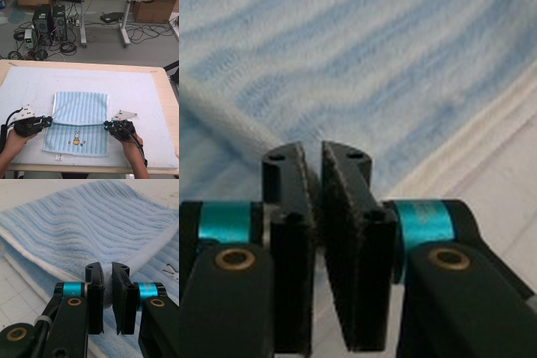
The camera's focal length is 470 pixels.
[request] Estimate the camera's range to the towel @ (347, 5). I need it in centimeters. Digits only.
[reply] 18.3
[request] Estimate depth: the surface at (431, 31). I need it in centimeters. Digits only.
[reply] 18.3
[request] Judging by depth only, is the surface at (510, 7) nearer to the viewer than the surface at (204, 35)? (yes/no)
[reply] No.
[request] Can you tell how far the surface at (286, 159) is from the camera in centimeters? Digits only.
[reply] 9.7
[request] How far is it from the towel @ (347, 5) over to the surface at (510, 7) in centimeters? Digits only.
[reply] 6.4
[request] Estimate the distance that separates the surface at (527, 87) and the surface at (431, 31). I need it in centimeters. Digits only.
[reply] 3.9
